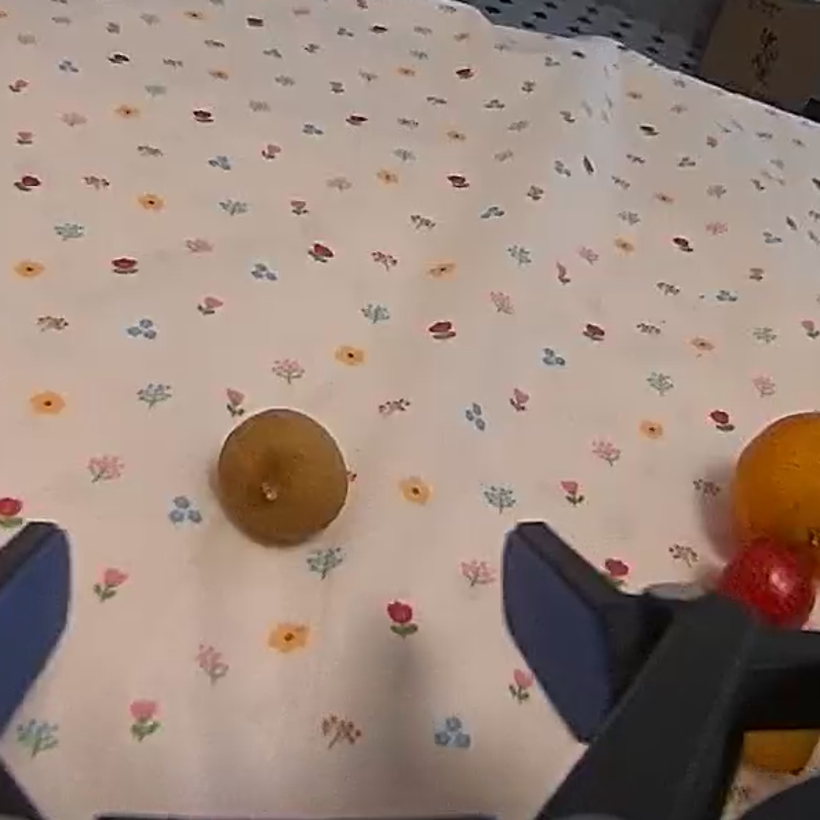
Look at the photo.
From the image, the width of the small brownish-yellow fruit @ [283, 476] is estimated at 1.1in.
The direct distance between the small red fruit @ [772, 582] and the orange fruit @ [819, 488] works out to 1.0in.
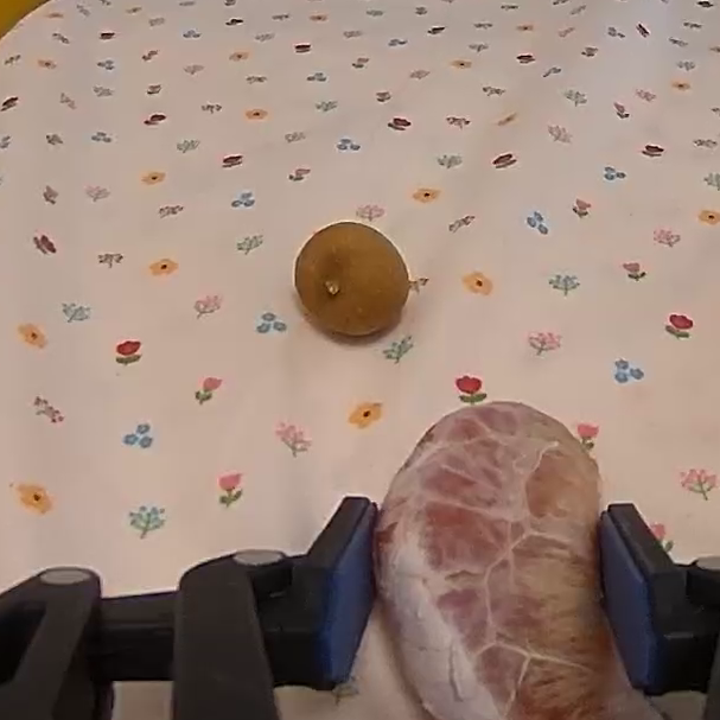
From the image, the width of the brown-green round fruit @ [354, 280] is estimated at 1.1in.
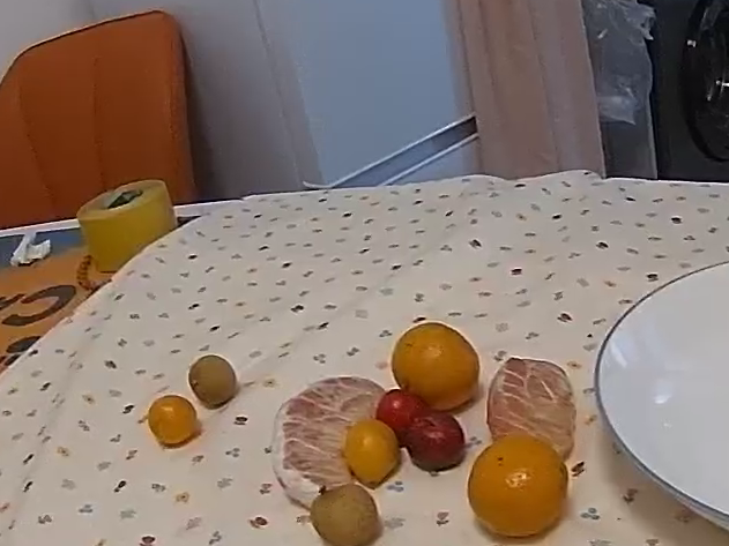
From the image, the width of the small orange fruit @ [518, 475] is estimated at 1.5in.
